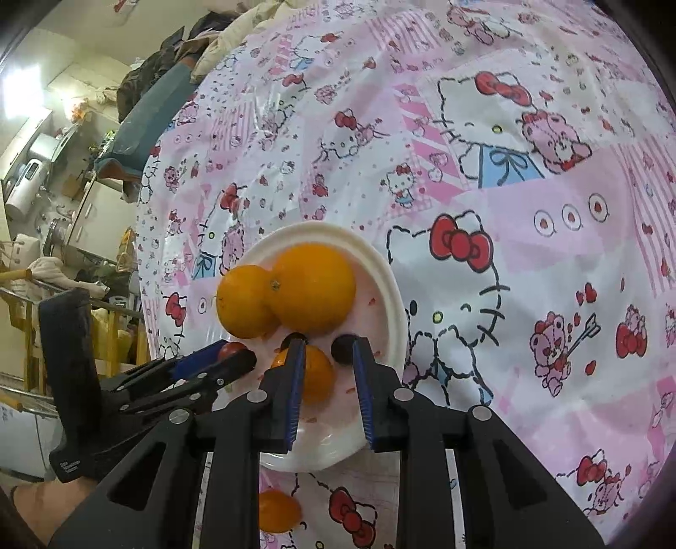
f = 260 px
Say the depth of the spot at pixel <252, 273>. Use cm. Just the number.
20.1

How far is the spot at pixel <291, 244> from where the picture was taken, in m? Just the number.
0.221

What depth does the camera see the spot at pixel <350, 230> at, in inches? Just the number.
7.2

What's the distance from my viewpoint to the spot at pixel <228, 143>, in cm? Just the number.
35.8

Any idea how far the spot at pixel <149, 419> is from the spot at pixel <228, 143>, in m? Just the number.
0.397

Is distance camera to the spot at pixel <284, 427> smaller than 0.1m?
Yes

